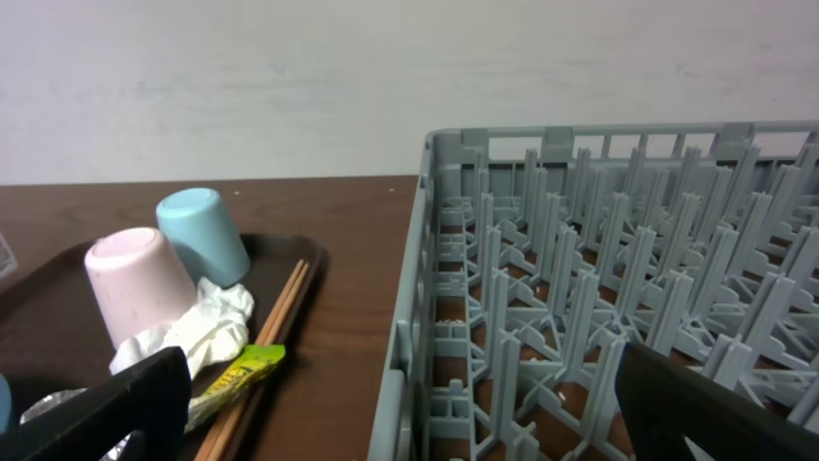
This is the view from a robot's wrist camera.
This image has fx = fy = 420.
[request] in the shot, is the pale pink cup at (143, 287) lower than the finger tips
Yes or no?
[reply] no
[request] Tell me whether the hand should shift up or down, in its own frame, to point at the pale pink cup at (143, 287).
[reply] down
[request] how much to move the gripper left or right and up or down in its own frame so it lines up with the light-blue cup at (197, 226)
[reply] 18.8 centimetres left; 8.0 centimetres down
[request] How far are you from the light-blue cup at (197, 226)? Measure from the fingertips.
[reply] 33.4 centimetres
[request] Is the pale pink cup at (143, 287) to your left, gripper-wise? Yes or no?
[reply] yes
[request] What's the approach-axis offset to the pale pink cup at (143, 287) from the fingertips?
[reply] 19.0 centimetres
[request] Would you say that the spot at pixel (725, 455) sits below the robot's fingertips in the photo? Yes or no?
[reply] yes
